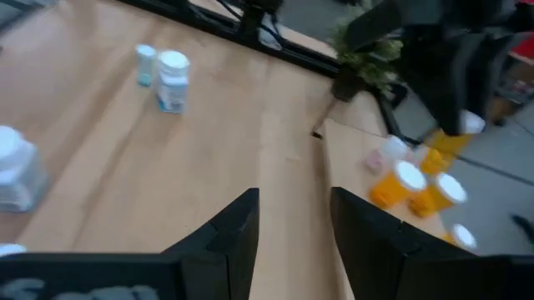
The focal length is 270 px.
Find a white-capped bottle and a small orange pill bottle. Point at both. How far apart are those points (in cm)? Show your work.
White-capped bottle: at (22, 173), depth ≈ 24.5 cm
Small orange pill bottle: at (403, 182), depth ≈ 34.8 cm
Difference across the image ≈ 40.1 cm
Depth difference = 34.8 - 24.5 = 10.3 cm
Total distance = sqrt(difference across the image^2 + depth difference^2) = sqrt(40.1^2 + 10.3^2) = 41.4 cm
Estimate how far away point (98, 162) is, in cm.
33.3
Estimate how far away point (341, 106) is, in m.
0.621
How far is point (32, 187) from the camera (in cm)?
26.6
